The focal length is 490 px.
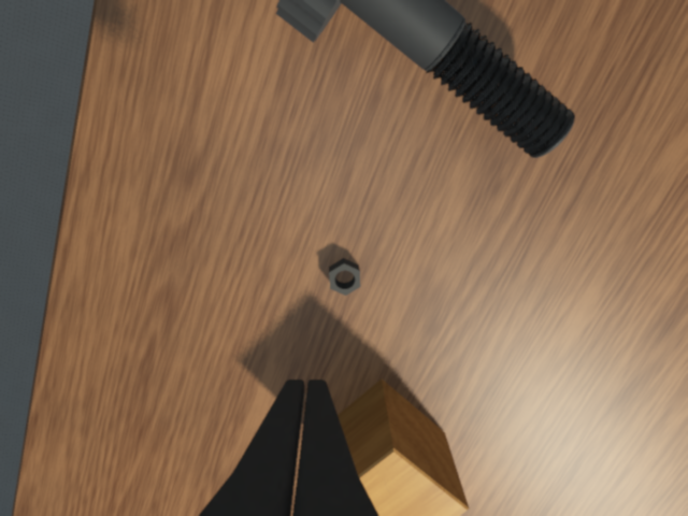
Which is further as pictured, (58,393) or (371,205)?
(58,393)

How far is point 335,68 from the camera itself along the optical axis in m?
0.18

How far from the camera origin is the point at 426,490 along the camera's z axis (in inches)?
7.77

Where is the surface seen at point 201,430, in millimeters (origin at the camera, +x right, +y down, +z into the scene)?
(-70, 84, 240)

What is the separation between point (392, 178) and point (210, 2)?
91 mm

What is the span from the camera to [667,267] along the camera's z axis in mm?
215

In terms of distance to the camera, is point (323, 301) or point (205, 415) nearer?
point (323, 301)

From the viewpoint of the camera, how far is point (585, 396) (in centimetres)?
24.0

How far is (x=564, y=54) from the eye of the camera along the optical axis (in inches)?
7.14

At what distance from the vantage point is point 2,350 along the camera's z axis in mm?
1084

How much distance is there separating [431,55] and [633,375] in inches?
7.29

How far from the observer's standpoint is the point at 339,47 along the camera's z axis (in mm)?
178

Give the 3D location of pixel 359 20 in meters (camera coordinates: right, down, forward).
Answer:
(0.006, -0.085, 0.175)

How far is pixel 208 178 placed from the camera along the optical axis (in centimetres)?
19.4

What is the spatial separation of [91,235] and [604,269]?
0.717 ft

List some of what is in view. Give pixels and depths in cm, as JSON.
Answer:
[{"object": "nut", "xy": [348, 285], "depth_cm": 20.9}, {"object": "block", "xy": [401, 456], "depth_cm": 19.1}, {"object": "bolt", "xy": [453, 61], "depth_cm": 15.1}]

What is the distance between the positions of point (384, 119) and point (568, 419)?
175mm
